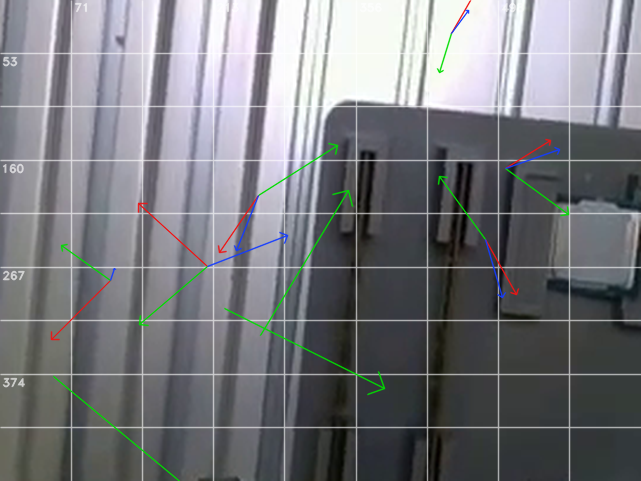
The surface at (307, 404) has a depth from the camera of 36.8 centimetres.
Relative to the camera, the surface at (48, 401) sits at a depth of 37.4 centimetres.
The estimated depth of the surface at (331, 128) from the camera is 36.0 centimetres.
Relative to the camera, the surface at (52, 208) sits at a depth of 36.9 centimetres.
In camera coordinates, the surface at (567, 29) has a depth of 36.4 centimetres.
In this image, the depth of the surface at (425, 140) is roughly 35.9 centimetres.
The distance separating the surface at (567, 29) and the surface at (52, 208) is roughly 21.5 centimetres.
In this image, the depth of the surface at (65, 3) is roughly 36.5 centimetres.
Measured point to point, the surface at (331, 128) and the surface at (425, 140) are 3.7 centimetres apart.
